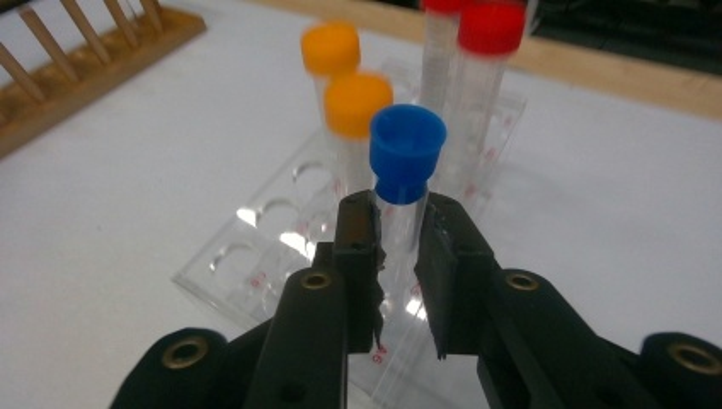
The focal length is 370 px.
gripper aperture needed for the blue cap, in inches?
Around 0.5 inches.

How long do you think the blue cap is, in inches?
Around 0.7 inches.

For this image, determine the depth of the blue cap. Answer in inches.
Around 2.6 inches.

